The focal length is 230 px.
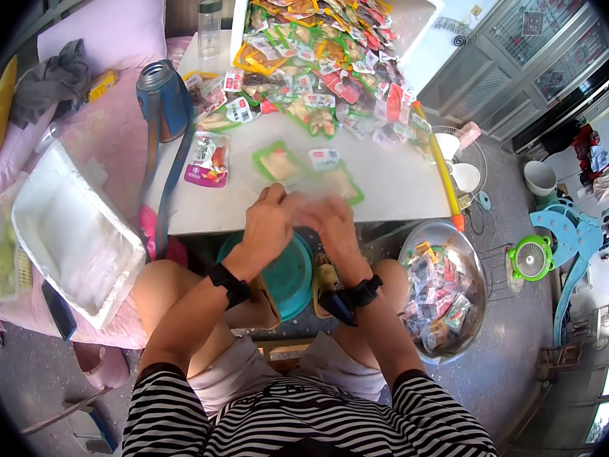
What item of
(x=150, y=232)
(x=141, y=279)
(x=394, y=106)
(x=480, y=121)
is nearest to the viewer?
(x=141, y=279)

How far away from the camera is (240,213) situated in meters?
0.413

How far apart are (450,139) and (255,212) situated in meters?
1.051

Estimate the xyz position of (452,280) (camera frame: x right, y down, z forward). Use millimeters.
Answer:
(753, 267, 996)

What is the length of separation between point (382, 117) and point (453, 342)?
107.2 cm

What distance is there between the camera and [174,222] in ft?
1.241

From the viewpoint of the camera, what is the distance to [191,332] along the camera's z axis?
0.908 ft

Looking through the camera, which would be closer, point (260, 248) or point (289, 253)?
point (260, 248)

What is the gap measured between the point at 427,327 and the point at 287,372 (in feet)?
2.432

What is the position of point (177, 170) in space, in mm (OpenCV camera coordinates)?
(-254, -115, 406)

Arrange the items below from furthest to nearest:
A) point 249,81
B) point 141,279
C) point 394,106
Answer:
point 394,106 > point 249,81 > point 141,279

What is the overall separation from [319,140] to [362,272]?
324 millimetres

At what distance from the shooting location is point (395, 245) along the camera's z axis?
3.332 ft

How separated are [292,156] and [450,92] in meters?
1.411

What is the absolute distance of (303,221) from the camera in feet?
1.359

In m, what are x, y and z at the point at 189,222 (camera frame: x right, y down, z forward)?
(-0.211, -0.012, 0.391)

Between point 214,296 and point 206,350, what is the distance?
5.64 inches

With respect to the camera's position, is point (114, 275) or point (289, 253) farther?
point (289, 253)

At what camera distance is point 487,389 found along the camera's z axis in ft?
3.179

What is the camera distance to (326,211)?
39.3 cm

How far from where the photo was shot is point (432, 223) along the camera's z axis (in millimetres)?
900

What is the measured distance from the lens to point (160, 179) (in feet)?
1.290
